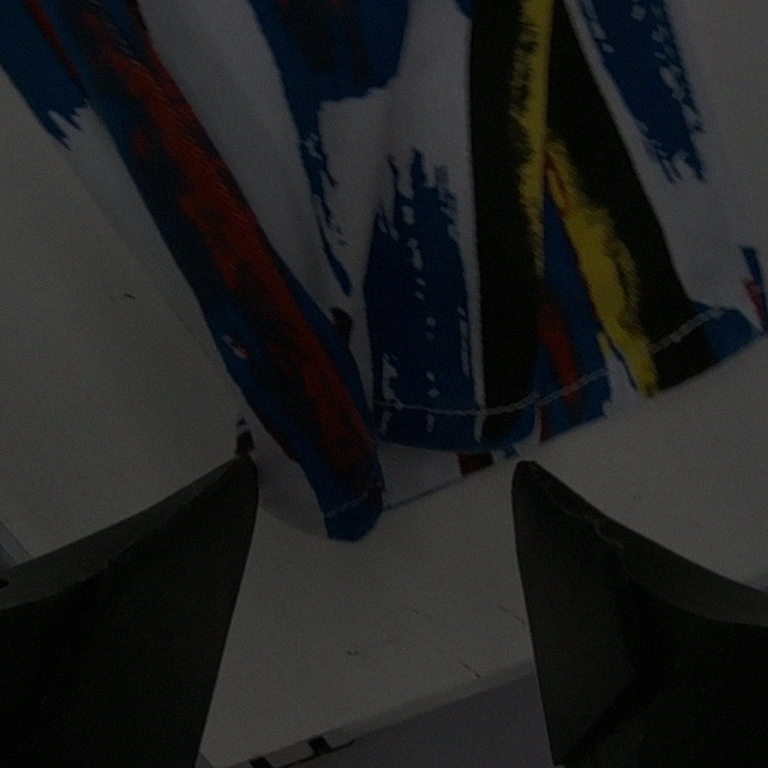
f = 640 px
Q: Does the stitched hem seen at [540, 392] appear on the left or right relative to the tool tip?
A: right
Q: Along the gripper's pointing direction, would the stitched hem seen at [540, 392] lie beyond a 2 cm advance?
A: yep
